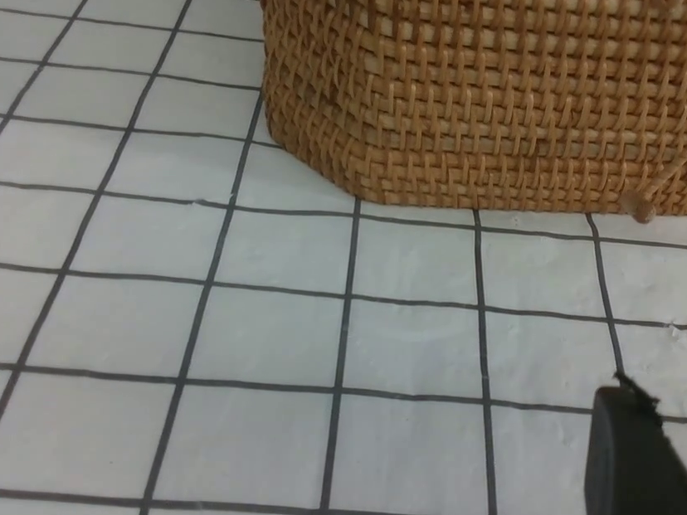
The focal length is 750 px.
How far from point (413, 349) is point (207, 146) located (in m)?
0.131

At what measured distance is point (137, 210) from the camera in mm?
294

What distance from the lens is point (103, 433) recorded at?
0.228m

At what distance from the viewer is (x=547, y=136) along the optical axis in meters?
0.280

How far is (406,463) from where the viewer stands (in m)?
0.227

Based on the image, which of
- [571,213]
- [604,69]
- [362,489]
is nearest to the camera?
[362,489]

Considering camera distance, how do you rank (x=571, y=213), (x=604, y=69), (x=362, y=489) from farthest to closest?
(x=571, y=213) > (x=604, y=69) > (x=362, y=489)

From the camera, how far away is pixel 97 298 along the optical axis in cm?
26.3

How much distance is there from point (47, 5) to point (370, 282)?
233mm

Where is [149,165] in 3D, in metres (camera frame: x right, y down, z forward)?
(-0.078, -0.037, 0.312)

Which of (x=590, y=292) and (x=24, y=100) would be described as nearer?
(x=590, y=292)

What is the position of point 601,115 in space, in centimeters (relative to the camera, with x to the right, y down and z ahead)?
(9.6, -5.3, 27.3)

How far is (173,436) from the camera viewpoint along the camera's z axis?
0.229m

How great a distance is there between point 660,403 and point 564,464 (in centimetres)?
4.6

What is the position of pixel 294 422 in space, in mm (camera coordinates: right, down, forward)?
(-15, 51, 235)

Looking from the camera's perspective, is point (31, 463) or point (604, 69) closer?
point (31, 463)

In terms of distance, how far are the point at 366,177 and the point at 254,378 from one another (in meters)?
0.096

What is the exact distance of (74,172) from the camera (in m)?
0.306

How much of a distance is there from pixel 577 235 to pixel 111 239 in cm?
18.1

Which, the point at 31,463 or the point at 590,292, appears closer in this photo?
the point at 31,463

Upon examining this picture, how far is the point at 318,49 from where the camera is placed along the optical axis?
27.6 cm

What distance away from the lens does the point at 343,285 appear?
0.900ft

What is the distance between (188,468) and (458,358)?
93mm
